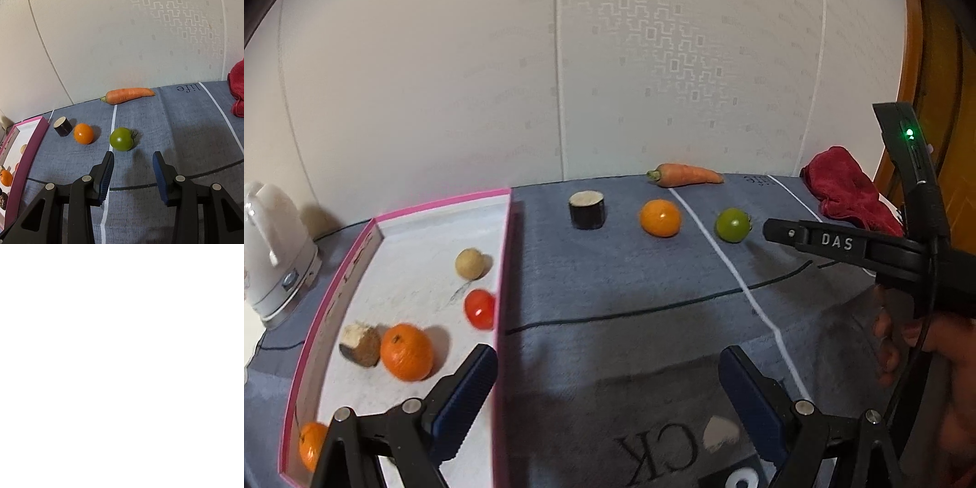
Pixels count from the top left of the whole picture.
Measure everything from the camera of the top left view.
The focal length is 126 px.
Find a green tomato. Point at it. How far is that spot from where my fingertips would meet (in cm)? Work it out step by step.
Where the fingertips would meet: pixel (134, 155), depth ≈ 12.9 cm
Green tomato: pixel (122, 138), depth ≈ 16.0 cm
Forward = object depth - fingertip depth = 16.0 - 12.9 = 3.1 cm
Right of the fingertips ≈ -1.6 cm
Down from the fingertips ≈ -1.3 cm
Total distance = √(forward² + right² + down²) = √(3.1² + (-1.6)² + (-1.3)²) = 3.7 cm
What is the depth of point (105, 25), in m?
0.178
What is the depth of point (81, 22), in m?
0.167
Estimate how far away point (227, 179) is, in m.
0.108
